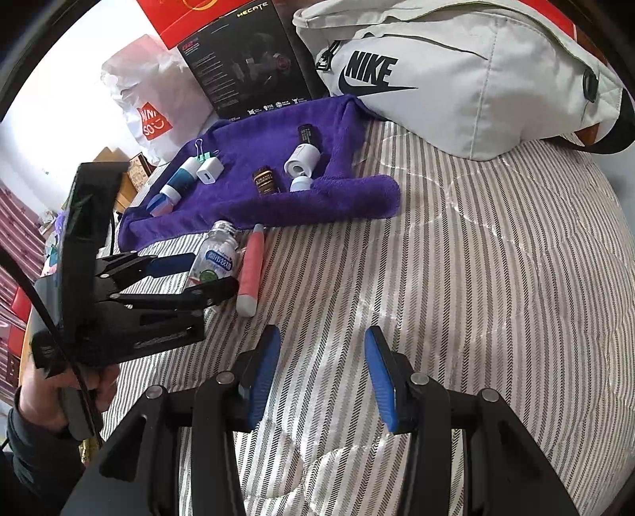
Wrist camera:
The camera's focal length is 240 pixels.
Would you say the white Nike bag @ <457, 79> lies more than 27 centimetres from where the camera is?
Nope.

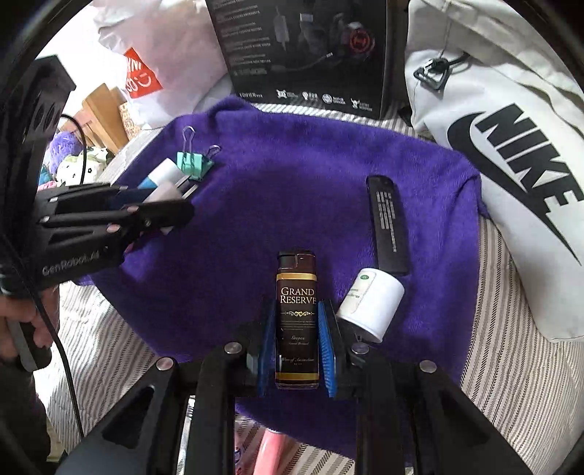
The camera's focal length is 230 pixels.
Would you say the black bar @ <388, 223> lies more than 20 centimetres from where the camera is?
Nope.

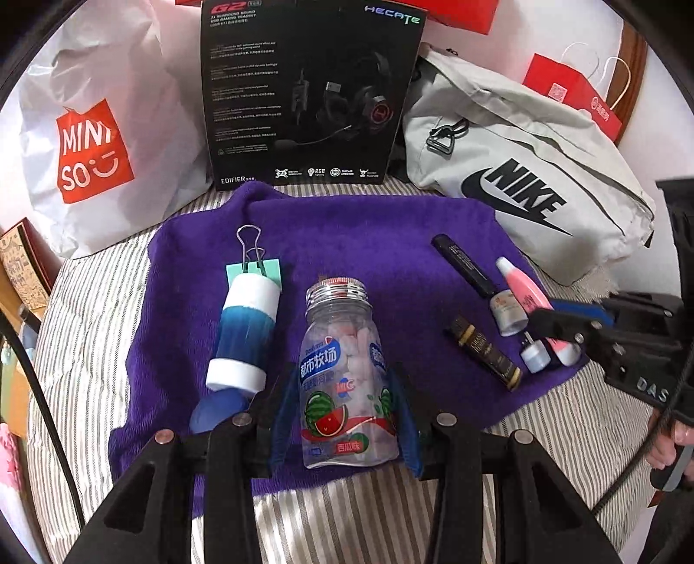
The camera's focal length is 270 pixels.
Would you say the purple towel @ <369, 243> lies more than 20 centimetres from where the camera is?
Yep.

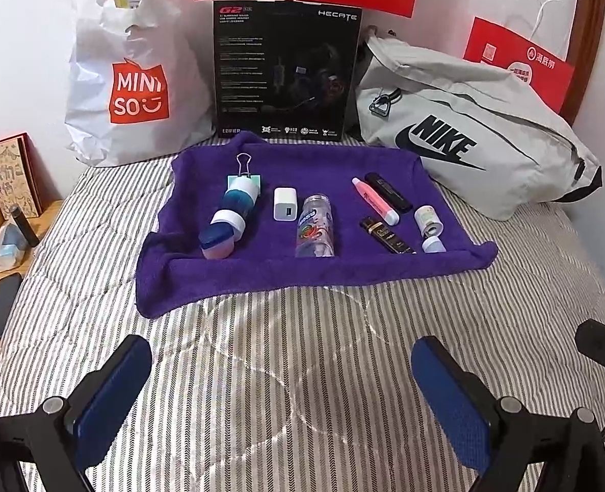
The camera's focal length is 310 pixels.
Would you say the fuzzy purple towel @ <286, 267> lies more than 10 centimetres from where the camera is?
Yep.

